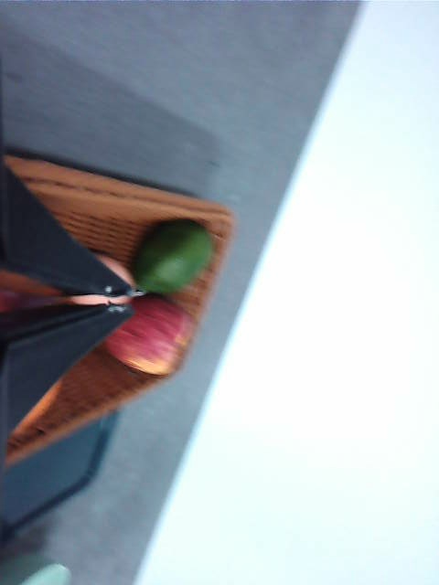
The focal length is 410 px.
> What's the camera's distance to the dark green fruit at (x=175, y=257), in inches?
14.3 in
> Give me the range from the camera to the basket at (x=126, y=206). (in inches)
10.6 in
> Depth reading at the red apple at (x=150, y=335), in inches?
14.2 in
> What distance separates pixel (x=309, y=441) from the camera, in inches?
29.4 in
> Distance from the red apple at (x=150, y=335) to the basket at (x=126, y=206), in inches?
5.1 in
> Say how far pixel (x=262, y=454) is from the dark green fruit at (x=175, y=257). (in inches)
21.8 in
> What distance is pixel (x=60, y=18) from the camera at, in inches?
9.4 in
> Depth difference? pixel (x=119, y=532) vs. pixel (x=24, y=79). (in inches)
18.9 in
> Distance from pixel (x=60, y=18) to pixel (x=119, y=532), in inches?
29.1 in
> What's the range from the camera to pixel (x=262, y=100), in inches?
19.3 in
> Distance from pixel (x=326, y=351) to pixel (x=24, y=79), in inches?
23.5 in
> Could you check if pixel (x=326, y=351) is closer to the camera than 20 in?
No
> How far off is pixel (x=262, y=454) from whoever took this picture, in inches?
31.3 in
